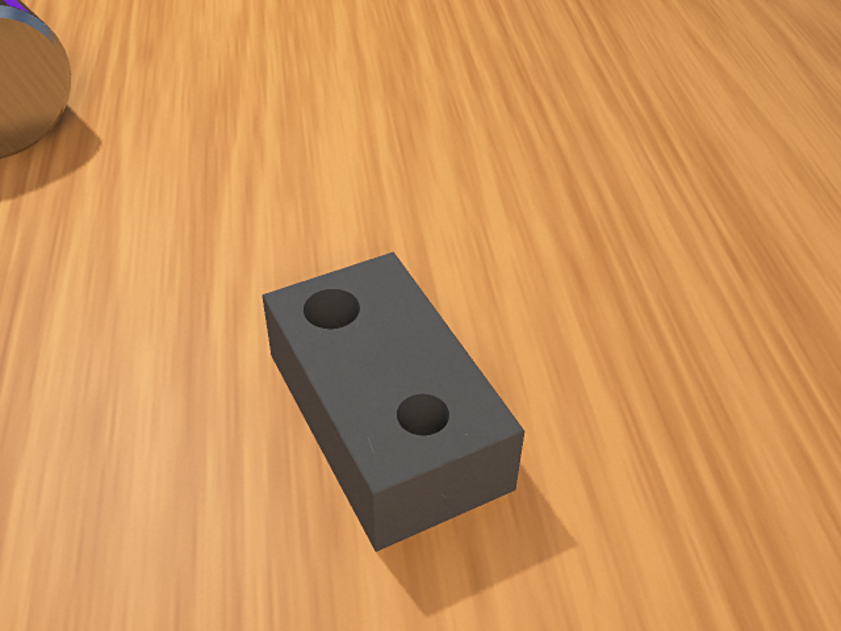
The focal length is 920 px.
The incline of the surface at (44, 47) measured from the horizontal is 90 deg.
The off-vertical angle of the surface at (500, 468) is 0 deg.
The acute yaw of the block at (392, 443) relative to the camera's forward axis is 28 deg.
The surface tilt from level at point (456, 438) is 0 deg.
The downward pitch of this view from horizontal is 46 deg.
